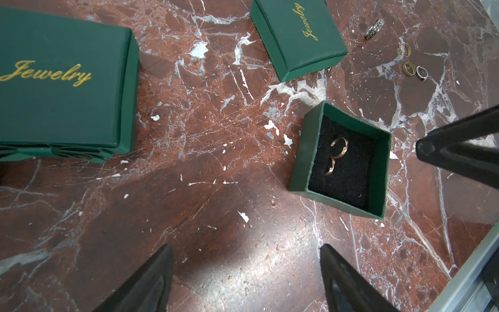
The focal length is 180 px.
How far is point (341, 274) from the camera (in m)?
0.073
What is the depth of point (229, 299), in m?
0.143
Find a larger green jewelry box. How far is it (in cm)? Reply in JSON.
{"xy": [70, 61], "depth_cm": 11.3}
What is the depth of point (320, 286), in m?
0.164
